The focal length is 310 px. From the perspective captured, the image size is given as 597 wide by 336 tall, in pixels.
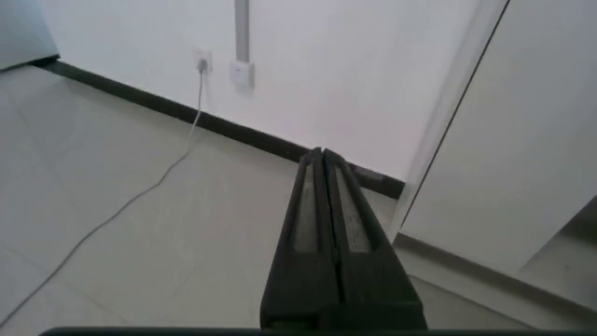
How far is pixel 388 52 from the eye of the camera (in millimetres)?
590

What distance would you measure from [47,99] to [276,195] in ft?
2.645

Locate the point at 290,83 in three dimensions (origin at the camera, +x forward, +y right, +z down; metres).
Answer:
(0.708, -0.015, -0.202)

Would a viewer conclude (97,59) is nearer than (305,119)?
No

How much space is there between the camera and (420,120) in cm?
63.5

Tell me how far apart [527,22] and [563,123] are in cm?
13.1

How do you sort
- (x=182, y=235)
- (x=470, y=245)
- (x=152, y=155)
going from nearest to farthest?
(x=470, y=245)
(x=182, y=235)
(x=152, y=155)

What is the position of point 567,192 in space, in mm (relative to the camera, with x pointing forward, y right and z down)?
(401, 363, 30)

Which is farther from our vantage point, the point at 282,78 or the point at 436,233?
the point at 282,78

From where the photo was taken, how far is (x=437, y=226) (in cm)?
51.6

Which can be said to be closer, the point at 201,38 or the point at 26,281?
the point at 26,281

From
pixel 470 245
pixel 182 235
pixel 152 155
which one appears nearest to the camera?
pixel 470 245

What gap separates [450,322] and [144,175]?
0.742m

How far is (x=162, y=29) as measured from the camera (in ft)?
2.522

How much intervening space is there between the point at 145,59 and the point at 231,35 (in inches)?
12.32

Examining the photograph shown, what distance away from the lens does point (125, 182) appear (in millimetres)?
736

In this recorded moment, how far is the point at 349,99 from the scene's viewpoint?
0.673 meters

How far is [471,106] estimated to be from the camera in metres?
0.384

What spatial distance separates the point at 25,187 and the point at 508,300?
106.9cm

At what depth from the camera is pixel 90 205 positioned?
67.7 cm

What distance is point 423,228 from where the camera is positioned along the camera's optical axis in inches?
20.89

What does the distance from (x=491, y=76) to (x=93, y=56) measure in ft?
3.449

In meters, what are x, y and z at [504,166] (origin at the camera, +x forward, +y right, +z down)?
(0.413, 0.284, -0.005)
